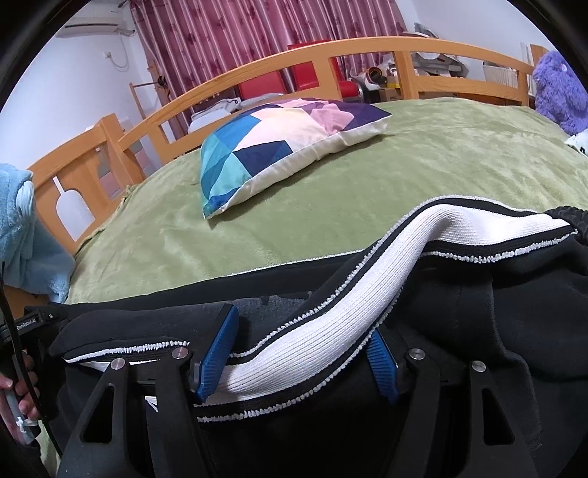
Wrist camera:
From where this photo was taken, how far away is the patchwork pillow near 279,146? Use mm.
297
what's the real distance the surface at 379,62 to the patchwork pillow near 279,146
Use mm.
2014
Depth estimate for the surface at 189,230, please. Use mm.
315
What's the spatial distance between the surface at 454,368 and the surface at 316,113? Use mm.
376
